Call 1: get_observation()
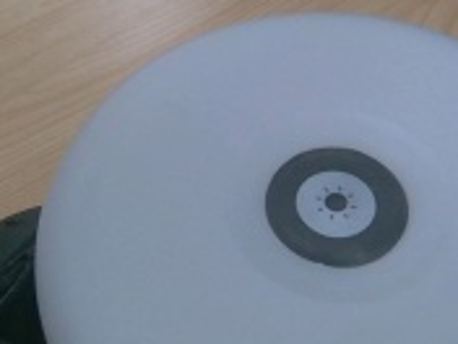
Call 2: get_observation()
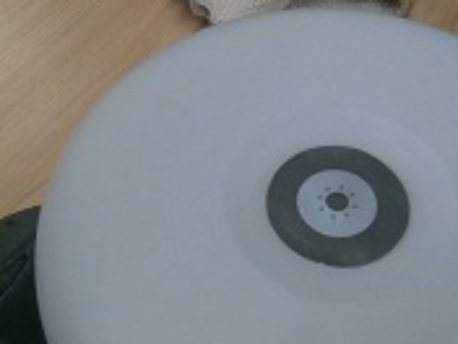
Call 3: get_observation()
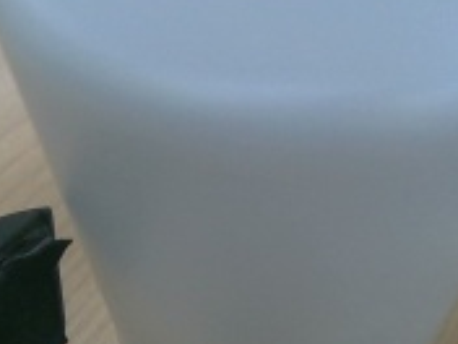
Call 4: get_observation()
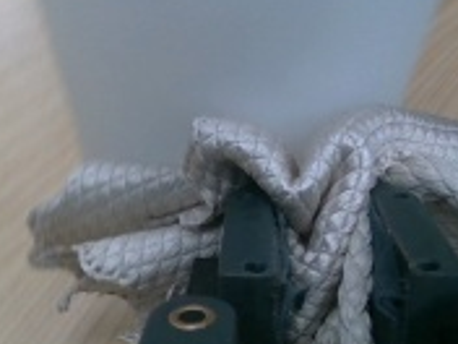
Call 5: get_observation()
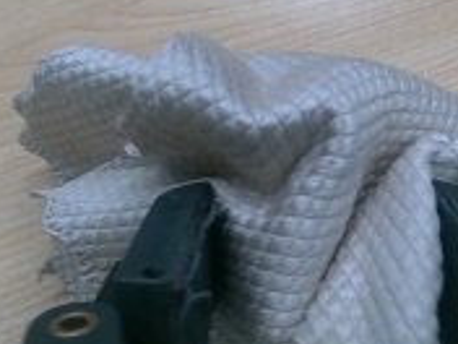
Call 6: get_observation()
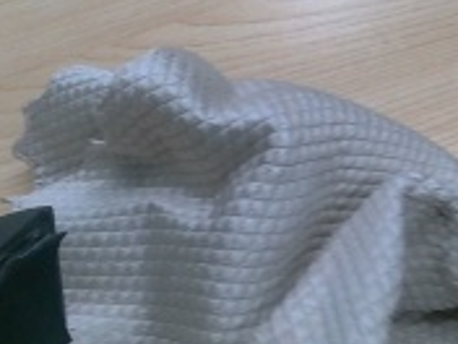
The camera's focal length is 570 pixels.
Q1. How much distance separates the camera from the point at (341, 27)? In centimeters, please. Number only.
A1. 18.6

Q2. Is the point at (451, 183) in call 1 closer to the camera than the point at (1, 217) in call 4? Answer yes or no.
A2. yes

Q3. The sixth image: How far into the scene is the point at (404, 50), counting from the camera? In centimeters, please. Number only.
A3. 18.0

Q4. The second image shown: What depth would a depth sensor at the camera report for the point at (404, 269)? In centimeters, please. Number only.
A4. 6.1

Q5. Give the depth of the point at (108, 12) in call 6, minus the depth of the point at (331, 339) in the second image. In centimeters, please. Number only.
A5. 13.6

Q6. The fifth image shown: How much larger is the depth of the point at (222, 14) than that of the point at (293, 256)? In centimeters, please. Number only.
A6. 8.2

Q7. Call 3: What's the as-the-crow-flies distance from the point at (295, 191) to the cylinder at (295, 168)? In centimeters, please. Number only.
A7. 0.4

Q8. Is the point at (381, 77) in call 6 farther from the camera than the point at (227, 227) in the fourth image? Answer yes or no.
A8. yes

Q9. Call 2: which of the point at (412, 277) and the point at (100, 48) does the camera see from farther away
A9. point at (100, 48)

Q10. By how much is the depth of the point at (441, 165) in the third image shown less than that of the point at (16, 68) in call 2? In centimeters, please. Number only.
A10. 20.0

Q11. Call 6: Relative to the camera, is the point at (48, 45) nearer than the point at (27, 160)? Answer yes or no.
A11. no

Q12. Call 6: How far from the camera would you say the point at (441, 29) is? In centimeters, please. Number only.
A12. 18.5

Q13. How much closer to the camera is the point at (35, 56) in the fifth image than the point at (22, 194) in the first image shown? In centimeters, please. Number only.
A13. 6.1

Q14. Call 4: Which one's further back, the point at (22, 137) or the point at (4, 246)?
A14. point at (22, 137)

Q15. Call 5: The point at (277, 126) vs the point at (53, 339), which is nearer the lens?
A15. point at (53, 339)

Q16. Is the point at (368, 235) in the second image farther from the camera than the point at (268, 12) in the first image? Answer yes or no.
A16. no

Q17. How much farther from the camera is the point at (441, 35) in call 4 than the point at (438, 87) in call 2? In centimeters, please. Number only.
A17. 15.5

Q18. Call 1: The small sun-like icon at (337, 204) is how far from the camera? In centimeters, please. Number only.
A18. 6.6

